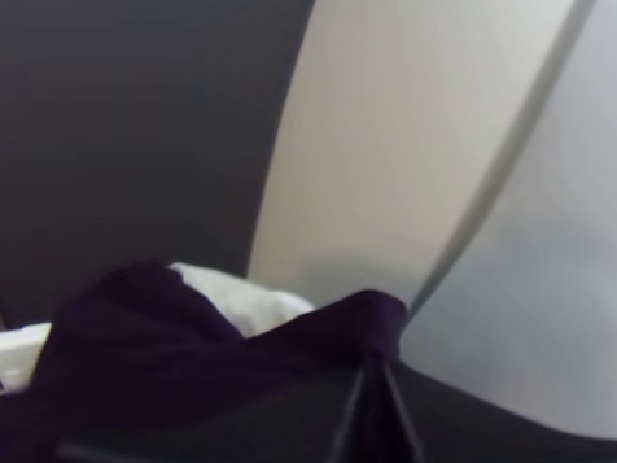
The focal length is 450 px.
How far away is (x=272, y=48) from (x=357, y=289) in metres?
0.524

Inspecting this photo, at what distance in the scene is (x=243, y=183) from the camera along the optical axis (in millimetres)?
1085

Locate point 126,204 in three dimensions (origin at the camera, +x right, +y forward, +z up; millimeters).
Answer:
(-416, 961, 65)

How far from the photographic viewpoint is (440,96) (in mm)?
588

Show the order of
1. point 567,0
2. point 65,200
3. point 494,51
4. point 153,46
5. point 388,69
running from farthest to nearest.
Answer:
point 65,200, point 153,46, point 388,69, point 494,51, point 567,0

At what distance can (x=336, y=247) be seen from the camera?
0.858m

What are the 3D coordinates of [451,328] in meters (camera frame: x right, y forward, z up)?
(0.202, 0.604, -0.139)

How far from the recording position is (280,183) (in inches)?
40.87

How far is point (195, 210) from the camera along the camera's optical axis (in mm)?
1067

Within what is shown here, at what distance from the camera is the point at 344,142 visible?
0.801 metres

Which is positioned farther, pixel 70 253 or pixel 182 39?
pixel 70 253

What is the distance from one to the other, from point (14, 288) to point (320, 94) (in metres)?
0.853

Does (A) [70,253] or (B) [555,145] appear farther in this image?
(A) [70,253]

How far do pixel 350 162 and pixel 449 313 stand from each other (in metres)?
0.328

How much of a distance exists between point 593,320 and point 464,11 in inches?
16.88

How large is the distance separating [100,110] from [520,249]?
778 mm

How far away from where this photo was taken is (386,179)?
70.6cm

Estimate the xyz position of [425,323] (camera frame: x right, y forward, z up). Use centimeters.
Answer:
(17.6, 65.2, -14.0)

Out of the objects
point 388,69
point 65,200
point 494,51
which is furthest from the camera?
point 65,200

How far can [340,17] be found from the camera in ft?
2.543

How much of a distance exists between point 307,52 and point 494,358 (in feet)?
2.265

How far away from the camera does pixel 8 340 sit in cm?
38.8

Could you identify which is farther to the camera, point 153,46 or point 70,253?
point 70,253
